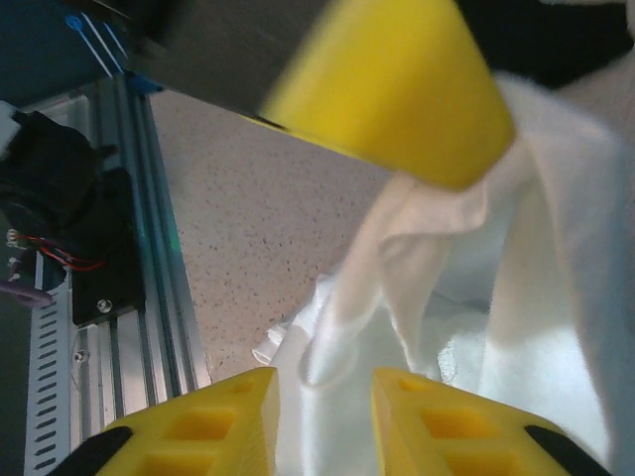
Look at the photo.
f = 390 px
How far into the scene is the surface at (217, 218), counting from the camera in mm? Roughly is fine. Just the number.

429

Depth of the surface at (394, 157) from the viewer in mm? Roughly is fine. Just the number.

67

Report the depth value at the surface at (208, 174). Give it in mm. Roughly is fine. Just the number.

465

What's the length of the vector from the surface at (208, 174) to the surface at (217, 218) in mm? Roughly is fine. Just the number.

70

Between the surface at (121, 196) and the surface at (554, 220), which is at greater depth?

surface at (121, 196)

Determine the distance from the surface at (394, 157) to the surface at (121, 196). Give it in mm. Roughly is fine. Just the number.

463

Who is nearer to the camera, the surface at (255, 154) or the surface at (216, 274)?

surface at (216, 274)

